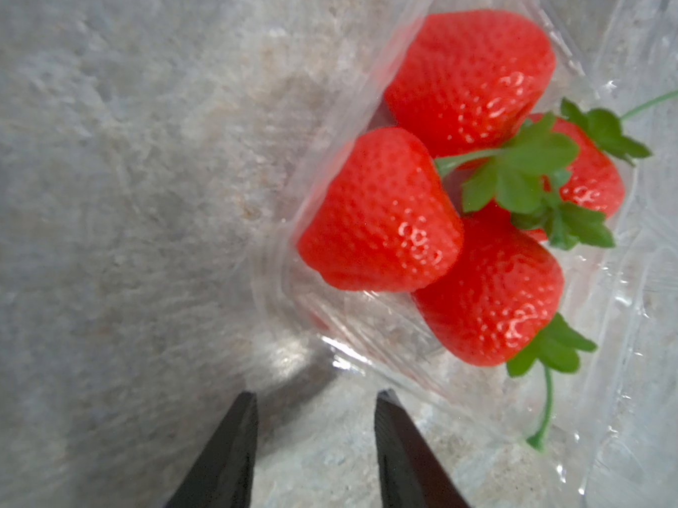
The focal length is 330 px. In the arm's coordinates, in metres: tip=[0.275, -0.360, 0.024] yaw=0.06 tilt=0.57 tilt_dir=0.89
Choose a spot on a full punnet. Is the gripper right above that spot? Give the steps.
Full punnet: pixel (368, 340)
Spot straight below the gripper: (305, 387)
Offset right in the image: about 0.023 m
Offset up in the image: about 0.010 m
Image right, in the arm's axes = (cos(yaw), sin(yaw)) = (cos(0.06), sin(0.06)) = (0.998, 0.060)
Image up, in the arm's axes = (-sin(yaw), cos(yaw)) = (-0.060, 0.998)
Move = offset right * image right + offset up * image up = 0.023 * (0.998, 0.060) + 0.010 * (-0.060, 0.998) = (0.022, 0.011) m
Goal = tip + move = (0.275, -0.360) + (0.022, 0.011) = (0.297, -0.349) m
Distance to move = sqrt(0.022^2 + 0.011^2) = 0.025 m
Lined up (within 0.02 m)? 0.025 >= 0.02, so no
